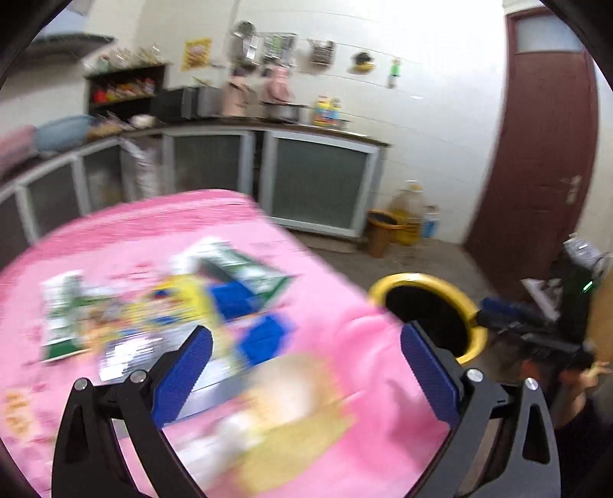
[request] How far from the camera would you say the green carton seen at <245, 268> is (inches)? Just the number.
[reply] 14.6
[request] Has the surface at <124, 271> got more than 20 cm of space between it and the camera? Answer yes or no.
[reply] yes
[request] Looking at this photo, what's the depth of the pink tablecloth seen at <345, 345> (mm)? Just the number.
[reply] 295
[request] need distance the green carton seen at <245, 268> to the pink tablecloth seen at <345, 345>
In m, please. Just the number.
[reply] 0.195
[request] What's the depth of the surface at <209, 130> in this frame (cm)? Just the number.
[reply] 115.0
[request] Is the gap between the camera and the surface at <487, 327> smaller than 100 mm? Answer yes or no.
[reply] no
